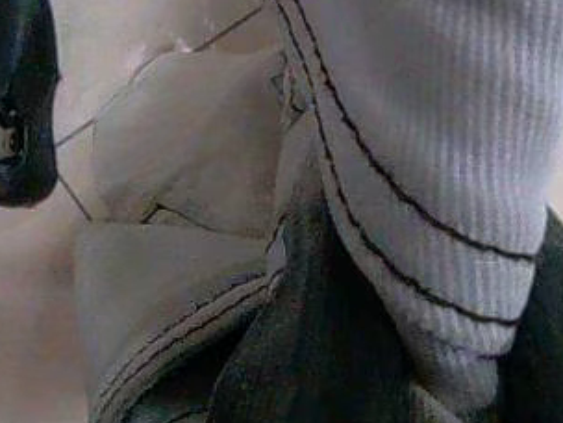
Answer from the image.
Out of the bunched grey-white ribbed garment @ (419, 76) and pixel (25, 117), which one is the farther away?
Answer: Pixel (25, 117)
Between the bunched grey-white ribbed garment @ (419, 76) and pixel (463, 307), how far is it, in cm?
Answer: 1.9cm
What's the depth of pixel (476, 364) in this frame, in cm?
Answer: 6.1cm
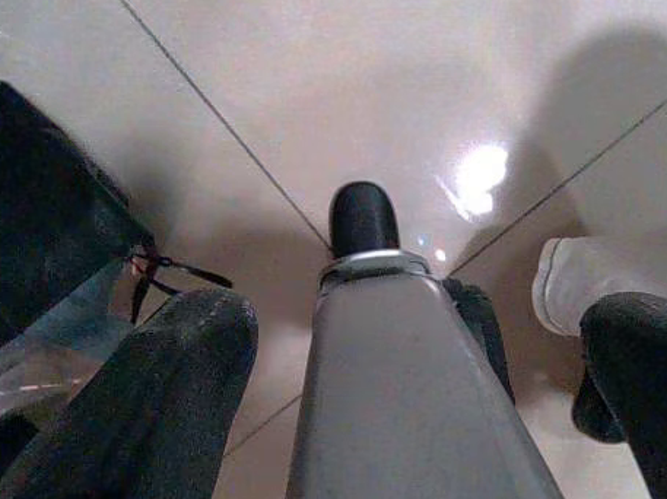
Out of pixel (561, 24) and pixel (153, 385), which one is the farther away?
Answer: Pixel (561, 24)
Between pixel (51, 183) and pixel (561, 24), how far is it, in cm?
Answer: 48.6cm
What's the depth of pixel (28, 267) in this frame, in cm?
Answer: 46.6cm
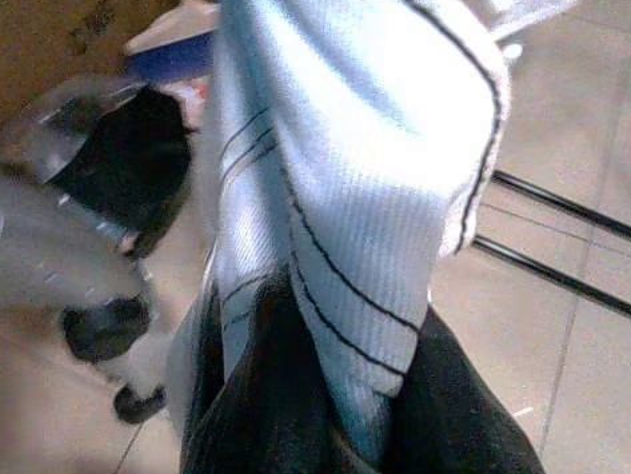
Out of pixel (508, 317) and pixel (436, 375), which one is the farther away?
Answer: Pixel (508, 317)
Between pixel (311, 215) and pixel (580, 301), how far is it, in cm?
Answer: 90.2cm
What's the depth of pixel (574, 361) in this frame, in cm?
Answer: 81.5cm
